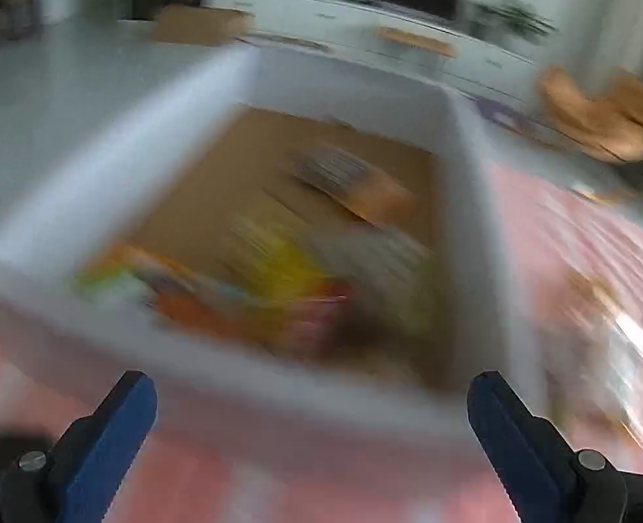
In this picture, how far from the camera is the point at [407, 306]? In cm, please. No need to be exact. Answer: 25 centimetres.
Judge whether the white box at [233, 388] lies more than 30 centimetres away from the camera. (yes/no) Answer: No.
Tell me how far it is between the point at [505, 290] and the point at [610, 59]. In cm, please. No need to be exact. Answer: 297 centimetres.
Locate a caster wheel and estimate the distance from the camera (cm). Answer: Not found.
